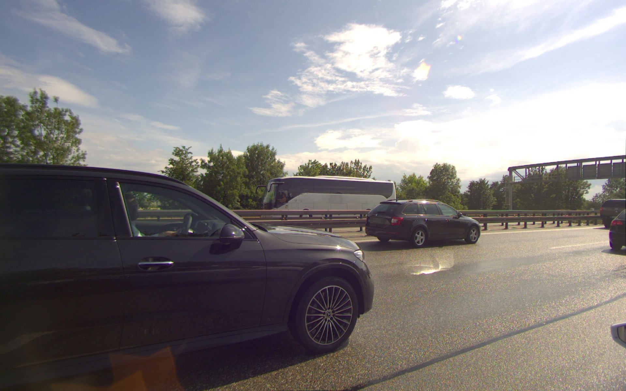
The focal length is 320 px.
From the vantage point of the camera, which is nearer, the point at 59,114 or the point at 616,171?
the point at 59,114

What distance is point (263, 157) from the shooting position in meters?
41.5

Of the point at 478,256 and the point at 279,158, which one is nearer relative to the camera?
the point at 478,256

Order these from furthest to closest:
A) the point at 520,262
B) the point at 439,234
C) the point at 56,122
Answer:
1. the point at 56,122
2. the point at 439,234
3. the point at 520,262

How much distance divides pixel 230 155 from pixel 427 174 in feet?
122

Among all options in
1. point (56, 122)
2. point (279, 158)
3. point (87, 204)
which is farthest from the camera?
point (279, 158)

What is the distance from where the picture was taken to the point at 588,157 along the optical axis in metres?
46.3

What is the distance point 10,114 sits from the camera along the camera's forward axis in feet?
92.6

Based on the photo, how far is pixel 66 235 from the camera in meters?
2.85

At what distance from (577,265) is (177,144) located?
44.0 m

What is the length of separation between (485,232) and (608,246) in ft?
14.7

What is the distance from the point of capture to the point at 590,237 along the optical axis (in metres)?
13.4

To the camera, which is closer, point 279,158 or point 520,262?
point 520,262

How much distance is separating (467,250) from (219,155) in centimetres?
2988

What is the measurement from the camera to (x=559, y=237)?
1292 cm

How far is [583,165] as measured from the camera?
4763cm

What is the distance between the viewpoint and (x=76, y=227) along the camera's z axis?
3.01 meters

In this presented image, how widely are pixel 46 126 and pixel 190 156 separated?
52.6 ft

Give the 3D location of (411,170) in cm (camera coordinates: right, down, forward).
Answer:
(1952, -526, 6489)

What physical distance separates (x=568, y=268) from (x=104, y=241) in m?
8.73

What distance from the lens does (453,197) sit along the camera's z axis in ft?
179

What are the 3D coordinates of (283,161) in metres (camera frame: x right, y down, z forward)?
(-4.30, -4.76, 43.60)

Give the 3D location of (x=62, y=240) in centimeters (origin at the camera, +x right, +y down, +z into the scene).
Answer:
(-219, 36, 277)
